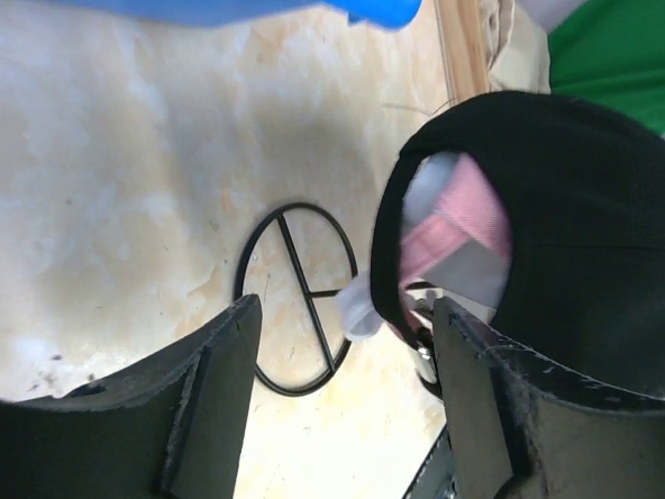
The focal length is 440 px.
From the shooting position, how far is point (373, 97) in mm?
426

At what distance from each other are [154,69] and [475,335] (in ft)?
0.722

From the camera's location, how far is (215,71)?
27.0 cm

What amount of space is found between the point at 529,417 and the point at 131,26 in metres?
0.252

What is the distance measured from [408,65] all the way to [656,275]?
1.320ft

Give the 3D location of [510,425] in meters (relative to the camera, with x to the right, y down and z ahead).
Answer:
(0.032, 0.032, 0.078)

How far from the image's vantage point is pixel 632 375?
162 millimetres

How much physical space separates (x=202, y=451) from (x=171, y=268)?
6.52 inches

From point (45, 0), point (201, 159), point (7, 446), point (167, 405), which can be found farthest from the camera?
point (201, 159)

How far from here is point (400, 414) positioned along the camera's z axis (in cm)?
46.0

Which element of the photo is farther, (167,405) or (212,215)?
(212,215)

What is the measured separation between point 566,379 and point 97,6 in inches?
9.50

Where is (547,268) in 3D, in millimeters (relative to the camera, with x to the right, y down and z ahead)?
(80, 7, 161)

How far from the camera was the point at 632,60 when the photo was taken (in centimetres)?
59.9

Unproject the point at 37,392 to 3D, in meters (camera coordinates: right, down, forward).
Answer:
(-0.127, 0.062, 0.190)

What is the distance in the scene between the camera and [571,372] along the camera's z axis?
84 millimetres

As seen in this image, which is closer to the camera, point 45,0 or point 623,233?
point 623,233

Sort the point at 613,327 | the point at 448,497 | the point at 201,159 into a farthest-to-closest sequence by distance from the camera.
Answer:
the point at 448,497 > the point at 201,159 > the point at 613,327

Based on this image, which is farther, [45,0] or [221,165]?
[221,165]

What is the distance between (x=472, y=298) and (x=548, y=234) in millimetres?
38

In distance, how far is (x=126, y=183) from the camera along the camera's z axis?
0.735ft

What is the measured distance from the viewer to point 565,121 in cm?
17.4

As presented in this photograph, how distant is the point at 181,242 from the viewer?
0.249 metres
